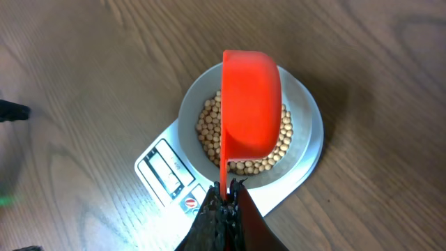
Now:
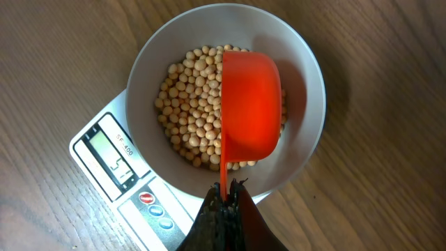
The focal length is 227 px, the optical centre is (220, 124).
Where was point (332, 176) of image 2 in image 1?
[342, 182]
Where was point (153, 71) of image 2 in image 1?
[195, 105]
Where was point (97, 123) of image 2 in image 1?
[154, 147]
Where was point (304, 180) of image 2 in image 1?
[318, 186]
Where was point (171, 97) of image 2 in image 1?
[207, 123]
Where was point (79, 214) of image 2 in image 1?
[139, 220]
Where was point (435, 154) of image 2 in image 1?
[436, 159]
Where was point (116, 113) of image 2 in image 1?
[168, 139]
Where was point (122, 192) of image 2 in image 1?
[172, 199]
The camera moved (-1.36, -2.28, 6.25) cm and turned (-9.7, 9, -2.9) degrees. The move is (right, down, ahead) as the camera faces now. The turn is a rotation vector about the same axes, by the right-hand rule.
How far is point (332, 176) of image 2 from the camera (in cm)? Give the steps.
In image 1: (342, 182)
Lens distortion: small
Without the rotation = (342, 182) rotated by (9.7, -9, 2.9) degrees = (295, 145)
Disparity in x = 295 - 332 = -37 px
Pixels from centre = 295 - 220 = 75 px
Depth = (focal length * move right - pixels from centre * move ahead) / disparity = (227 * (-1.36) - 75 * 6.25) / (-37) = (-308.72 - 468.75) / (-37) = -777.47 / (-37) = 21.0 cm
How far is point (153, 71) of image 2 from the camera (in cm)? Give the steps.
In image 1: (195, 105)
Lens distortion: small
Without the rotation = (195, 105) rotated by (9.7, -9, 2.9) degrees = (159, 62)
Disparity in y = 62 - 71 = -9 px, too small to triangulate
Estimated depth ~ 15.5 cm
